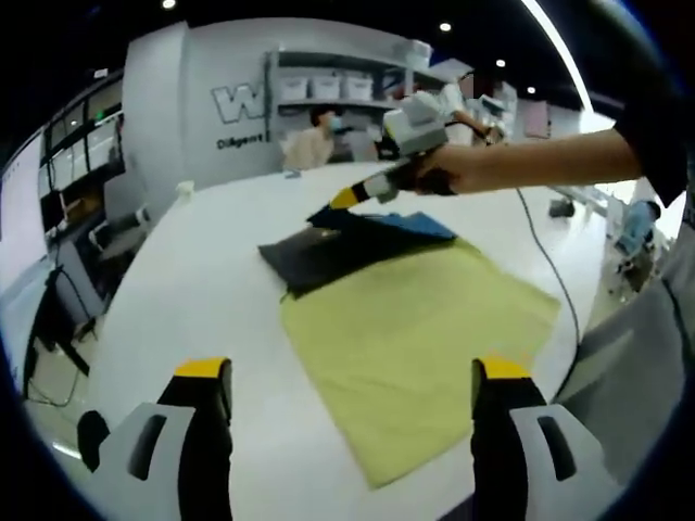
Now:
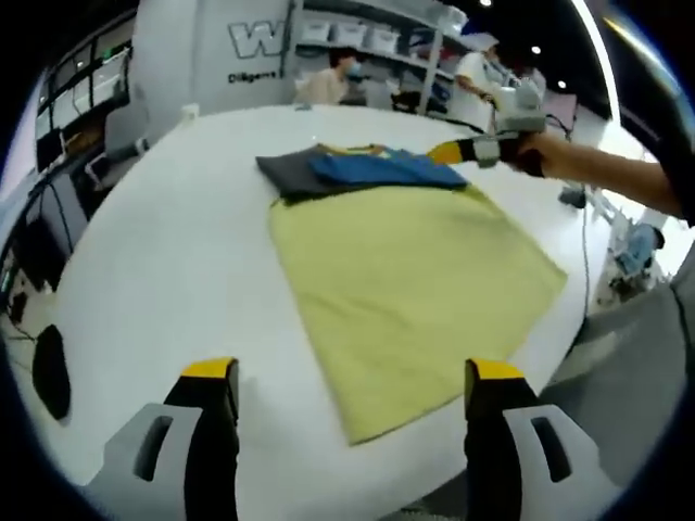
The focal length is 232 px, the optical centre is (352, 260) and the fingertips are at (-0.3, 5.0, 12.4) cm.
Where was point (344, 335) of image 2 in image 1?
[360, 409]
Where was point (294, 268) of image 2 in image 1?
[310, 358]
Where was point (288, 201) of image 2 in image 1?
[296, 293]
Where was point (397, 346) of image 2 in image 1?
[405, 411]
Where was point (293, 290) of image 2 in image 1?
[312, 378]
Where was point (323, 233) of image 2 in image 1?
[330, 323]
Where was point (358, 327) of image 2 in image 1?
[371, 400]
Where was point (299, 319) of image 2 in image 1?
[321, 401]
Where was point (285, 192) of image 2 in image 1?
[291, 285]
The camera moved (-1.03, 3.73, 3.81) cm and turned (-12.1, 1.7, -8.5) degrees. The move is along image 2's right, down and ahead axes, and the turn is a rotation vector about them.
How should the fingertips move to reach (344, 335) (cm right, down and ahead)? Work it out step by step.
Match in image 1: (360, 409)
Lens distortion: too large to triangulate
Depth ≈ 16.0 cm
Right of the camera ≈ -0.5 cm
Down from the camera ≈ 5.4 cm
From the fingertips = (right, down, depth) − fingertips = (-0.5, 5.4, 16.0) − (-0.3, 5.0, 12.4) = (-0.2, 0.4, 3.6) cm
Is that point where the fingertips would close? no
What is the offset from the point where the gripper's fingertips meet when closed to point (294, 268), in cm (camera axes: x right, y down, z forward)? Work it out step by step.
Match in image 1: (310, 358)
Lens distortion: too large to triangulate
Depth ≈ 19.7 cm
Right of the camera = (x − centre x) × depth ÷ focal length = (294 − 352) × 19.7 ÷ 232 = -4.9 cm
Down from the camera = (y − centre y) × depth ÷ focal length = (268 − 260) × 19.7 ÷ 232 = 0.7 cm
From the fingertips = (right, down, depth) − fingertips = (-4.9, 0.7, 19.7) − (-0.3, 5.0, 12.4) = (-4.6, -4.3, 7.3) cm
Is that point where the fingertips would close? no
